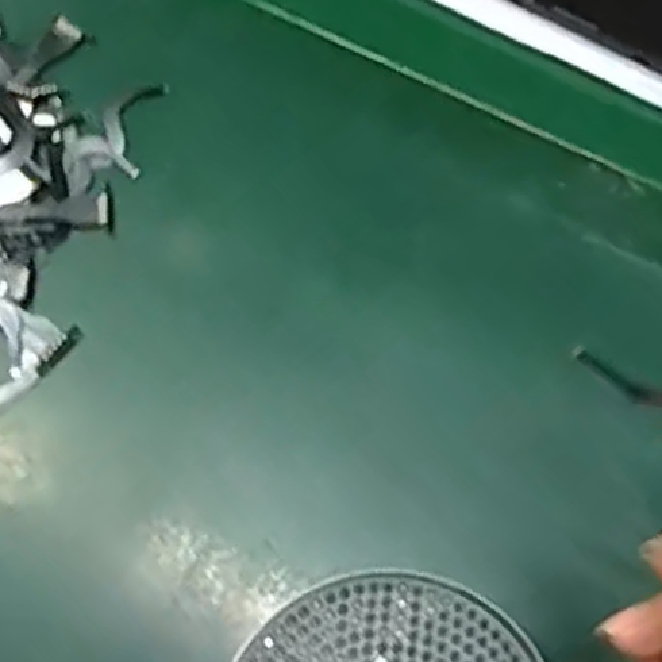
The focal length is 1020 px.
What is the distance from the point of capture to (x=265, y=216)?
0.405m

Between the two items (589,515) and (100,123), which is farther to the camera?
(100,123)

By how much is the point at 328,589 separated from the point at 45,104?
0.724 feet

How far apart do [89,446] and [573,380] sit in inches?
7.19

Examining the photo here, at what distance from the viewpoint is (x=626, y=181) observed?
413 mm

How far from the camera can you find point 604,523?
1.217 ft

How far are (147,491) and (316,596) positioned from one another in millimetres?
80

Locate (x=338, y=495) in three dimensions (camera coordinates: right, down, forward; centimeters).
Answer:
(0.3, 6.1, 38.9)

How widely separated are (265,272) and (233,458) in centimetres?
7.3

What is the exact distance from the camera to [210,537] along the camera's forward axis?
38.5 centimetres

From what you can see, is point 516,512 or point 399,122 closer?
point 516,512

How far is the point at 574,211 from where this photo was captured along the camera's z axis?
40.6 centimetres

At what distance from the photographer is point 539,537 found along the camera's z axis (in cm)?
37.5

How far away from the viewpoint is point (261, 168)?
1.348 ft

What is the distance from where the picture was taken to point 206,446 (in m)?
0.390

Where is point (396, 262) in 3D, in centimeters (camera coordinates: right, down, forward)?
(2.6, -2.7, 40.2)

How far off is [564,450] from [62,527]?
18.6 centimetres

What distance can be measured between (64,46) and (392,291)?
17.2 centimetres

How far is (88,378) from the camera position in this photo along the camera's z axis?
38.5 cm

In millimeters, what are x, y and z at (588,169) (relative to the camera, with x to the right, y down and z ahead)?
(106, -67, 413)

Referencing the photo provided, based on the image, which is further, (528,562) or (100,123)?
(100,123)
